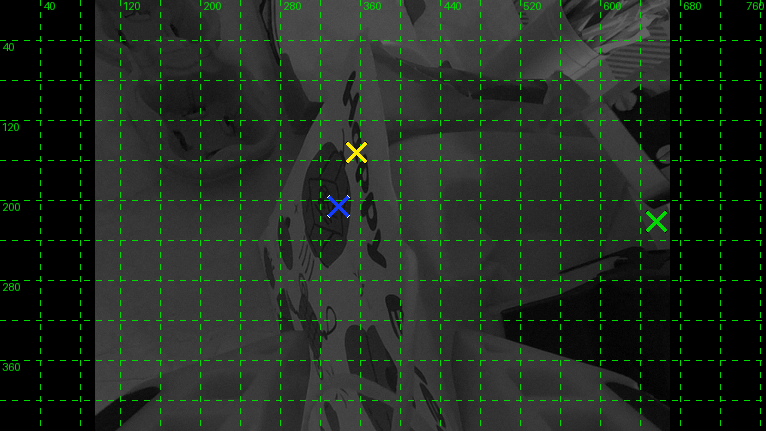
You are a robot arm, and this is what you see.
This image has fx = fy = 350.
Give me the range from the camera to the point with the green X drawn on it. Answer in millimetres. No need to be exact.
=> about 155 mm
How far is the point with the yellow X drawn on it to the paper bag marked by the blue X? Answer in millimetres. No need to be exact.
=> about 32 mm
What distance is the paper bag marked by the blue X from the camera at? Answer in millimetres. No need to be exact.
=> about 144 mm
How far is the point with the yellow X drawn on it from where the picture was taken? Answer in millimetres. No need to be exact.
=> about 120 mm
